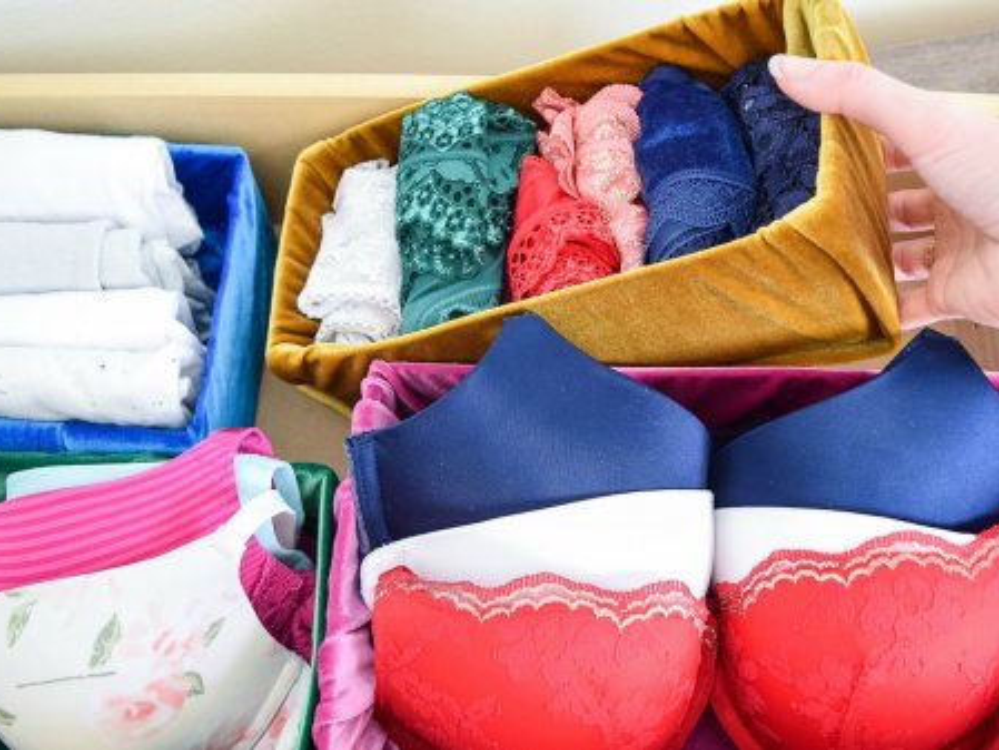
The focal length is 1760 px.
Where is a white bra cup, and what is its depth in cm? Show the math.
Position in the image: (566, 544)
Edges: (361, 566), (708, 530)
Span in the image = √((708 − 361)² + (566 − 530)²) = 349 px
True span ≈ 15.2 cm
Depth = focal length × true span / span in the image = 1760 × 15.2 / 349 = 76.7 cm
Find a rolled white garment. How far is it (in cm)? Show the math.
Position in the image: (357, 261)
Edges: (348, 341), (370, 161)
Span in the image = √((370 − 348)² + (341 − 161)²) = 181 px
True span ≈ 9.1 cm
Depth = focal length × true span / span in the image = 1760 × 9.1 / 181 = 88.5 cm
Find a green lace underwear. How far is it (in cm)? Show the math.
Position in the image: (457, 183)
Edges: (437, 274), (479, 99)
Span in the image = √((479 − 437)² + (274 − 99)²) = 180 px
True span ≈ 8.8 cm
Depth = focal length × true span / span in the image = 1760 × 8.8 / 180 = 86.0 cm
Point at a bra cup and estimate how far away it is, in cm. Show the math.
Position in the image: (521, 441)
Edges: (352, 472), (686, 410)
Span in the image = √((686 − 352)² + (472 − 410)²) = 340 px
True span ≈ 14.9 cm
Depth = focal length × true span / span in the image = 1760 × 14.9 / 340 = 77.1 cm
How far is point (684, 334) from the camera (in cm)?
82.9
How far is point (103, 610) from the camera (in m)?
0.797
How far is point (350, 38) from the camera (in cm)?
101.7
